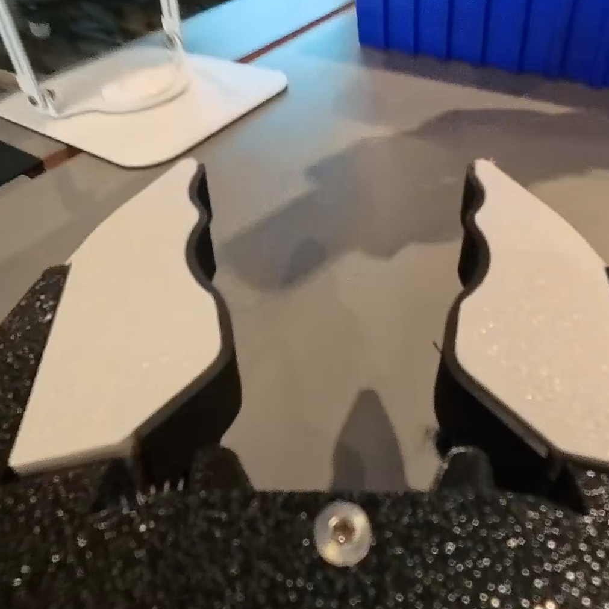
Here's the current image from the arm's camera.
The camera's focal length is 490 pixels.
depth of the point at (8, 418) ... 0.072 meters
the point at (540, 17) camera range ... 0.314 meters
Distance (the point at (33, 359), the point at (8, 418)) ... 0.010 meters
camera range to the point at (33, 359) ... 0.078 meters
